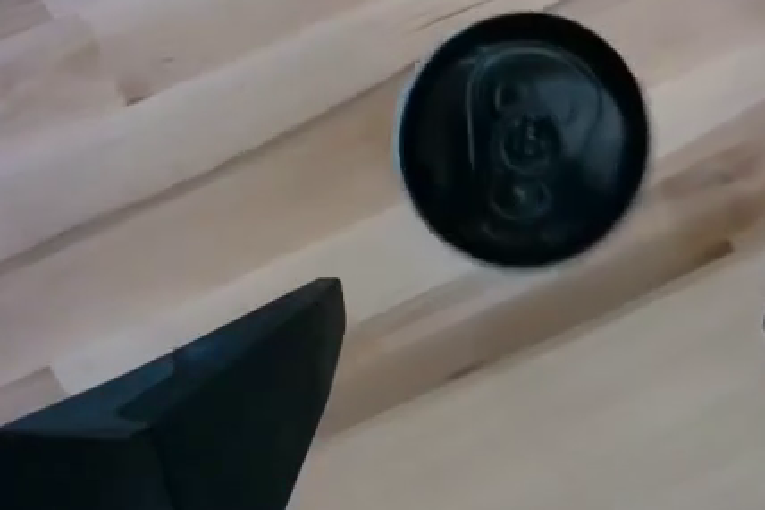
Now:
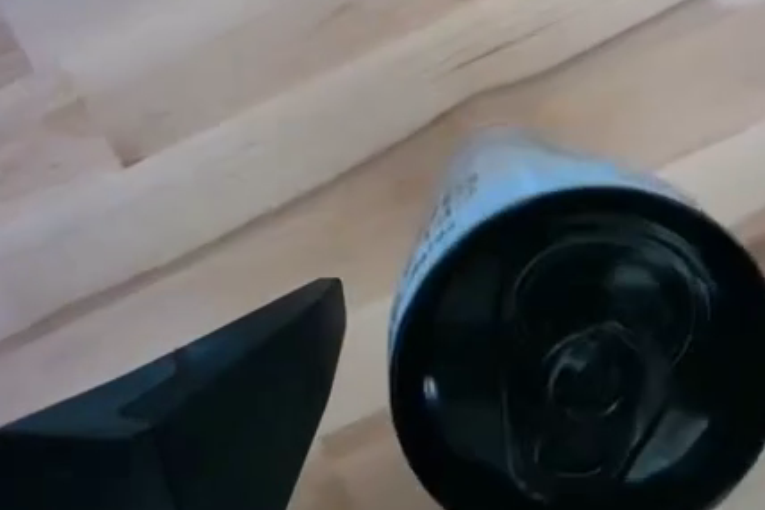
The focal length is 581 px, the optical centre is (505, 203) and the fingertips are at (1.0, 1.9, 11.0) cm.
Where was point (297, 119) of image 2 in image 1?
[286, 65]
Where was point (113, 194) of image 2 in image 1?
[117, 127]
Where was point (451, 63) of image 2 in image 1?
[418, 23]
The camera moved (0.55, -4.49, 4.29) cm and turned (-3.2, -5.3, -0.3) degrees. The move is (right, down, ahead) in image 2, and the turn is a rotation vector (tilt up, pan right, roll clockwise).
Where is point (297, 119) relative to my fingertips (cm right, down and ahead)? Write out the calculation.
Match in image 1: (286, 65)
Lens distortion: small
Corrected for the turn = (286, 65) rotated by (3.2, 5.3, 0.3) degrees = (344, 34)
Disparity in y = 34 − 119 = -85 px
Pixels from centre = 34 − 203 = -169 px
Depth = (focal length × move down − pixels from centre × move ahead) ÷ disparity = (581 × (-4.49) − (-169) × 4.29) ÷ (-85) = (-2608.69 − (-725.01)) ÷ (-85) = -1883.68 ÷ (-85) = 22.2 cm
Right of the camera = (x − centre x) × depth ÷ focal length = (297 − 505) × 22.2 ÷ 581 = -7.9 cm
Down from the camera = (y − centre y) × depth ÷ focal length = (119 − 203) × 22.2 ÷ 581 = -3.2 cm
From the fingertips = (right, down, depth) − fingertips = (-7.9, -3.2, 22.2) − (1.0, 1.9, 11.0) = (-8.9, -5.1, 11.2) cm
Would closing now pinch that exact spot? no
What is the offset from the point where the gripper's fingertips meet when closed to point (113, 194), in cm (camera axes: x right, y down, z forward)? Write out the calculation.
Match in image 1: (117, 127)
Lens distortion: small
Corrected for the turn = (117, 127) rotated by (3.2, 5.3, 0.3) degrees = (188, 97)
Disparity in y = 97 − 194 = -97 px
Pixels from centre = 97 − 203 = -106 px
Depth = (focal length × move down − pixels from centre × move ahead) ÷ disparity = (581 × (-4.49) − (-106) × 4.29) ÷ (-97) = (-2608.69 − (-454.74)) ÷ (-97) = -2153.95 ÷ (-97) = 22.2 cm
Right of the camera ≈ -15.1 cm
Down from the camera ≈ -0.4 cm
From the fingertips = (right, down, depth) − fingertips = (-15.1, -0.4, 22.2) − (1.0, 1.9, 11.0) = (-16.1, -2.3, 11.2) cm
Would closing now pinch that exact spot? no
